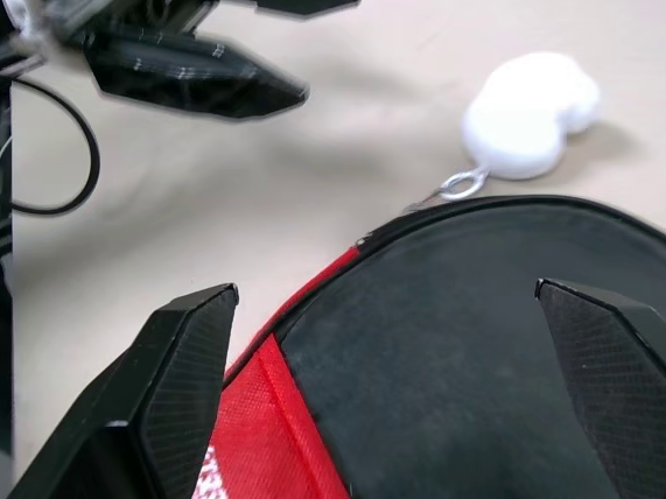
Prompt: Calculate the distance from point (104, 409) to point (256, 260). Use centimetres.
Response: roughly 17.6 centimetres

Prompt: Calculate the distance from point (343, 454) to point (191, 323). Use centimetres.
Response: roughly 10.1 centimetres

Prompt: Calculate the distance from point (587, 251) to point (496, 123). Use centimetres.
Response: roughly 7.6 centimetres

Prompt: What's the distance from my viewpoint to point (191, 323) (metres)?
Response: roughly 0.078 metres

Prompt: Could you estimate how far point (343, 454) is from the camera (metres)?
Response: roughly 0.156 metres

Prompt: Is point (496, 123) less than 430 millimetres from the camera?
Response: yes

